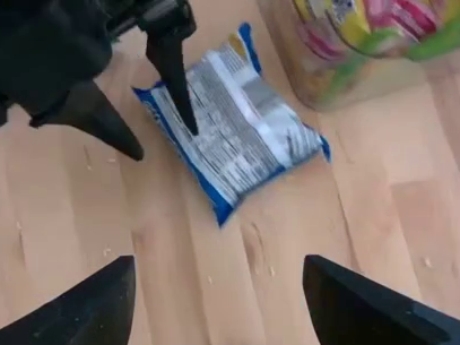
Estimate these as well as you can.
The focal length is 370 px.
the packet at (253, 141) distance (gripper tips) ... 20.2 cm.
